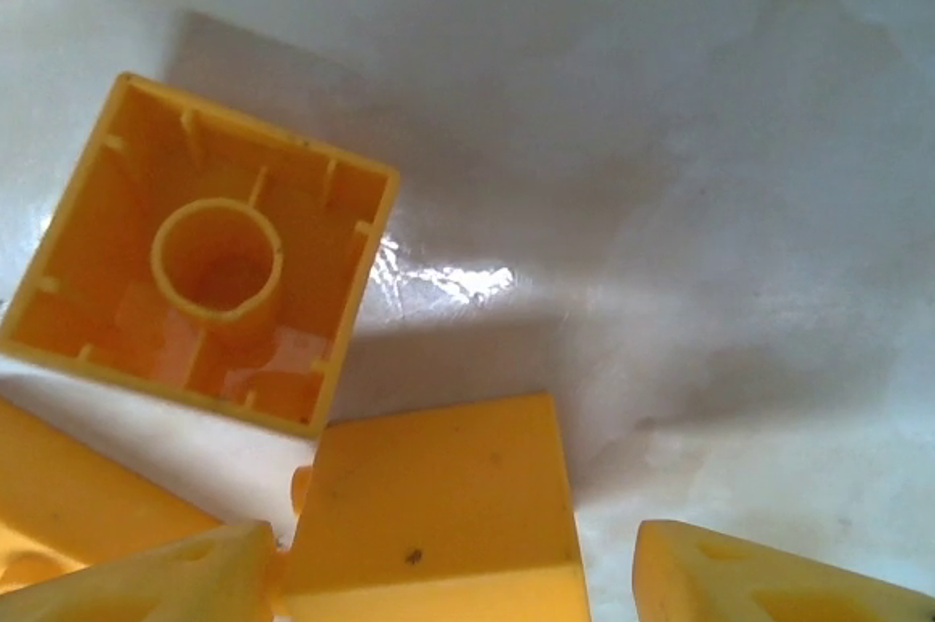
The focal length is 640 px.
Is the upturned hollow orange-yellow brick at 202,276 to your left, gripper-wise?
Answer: Yes.
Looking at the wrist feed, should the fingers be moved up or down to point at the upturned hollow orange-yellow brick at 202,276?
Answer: Up.
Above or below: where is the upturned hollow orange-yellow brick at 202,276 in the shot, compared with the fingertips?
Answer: Above.
